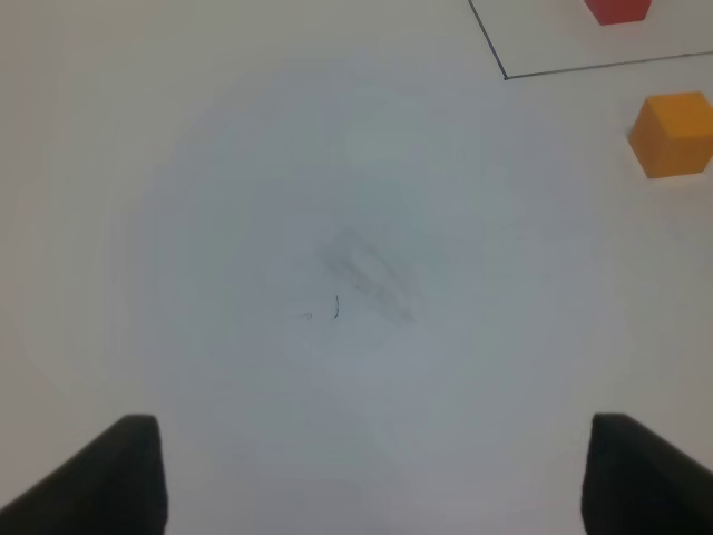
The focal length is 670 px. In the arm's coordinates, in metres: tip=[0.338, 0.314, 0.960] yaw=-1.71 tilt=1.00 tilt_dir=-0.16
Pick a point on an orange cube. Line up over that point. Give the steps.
Orange cube: at (672, 134)
Spot straight below the gripper: below the picture
Error right in the picture ≈ 0.208 m
Error up in the picture ≈ 0.275 m
Picture right, in the arm's axes = (cos(yaw), sin(yaw)) = (cos(-1.71), sin(-1.71)) = (-0.139, -0.990)
Picture up, in the arm's axes = (-sin(yaw), cos(yaw)) = (0.990, -0.139)
Move = error right × picture right + error up × picture up = 0.208 × (-0.139, -0.990) + 0.275 × (0.990, -0.139) = (0.243, -0.244) m
Goal = tip + move = (0.338, 0.314) + (0.243, -0.244) = (0.581, 0.070) m
Distance to move = √(0.243² + (-0.244)²) = 0.344 m
Already lined up (within 0.02 m)? 0.344 ≥ 0.02, so no
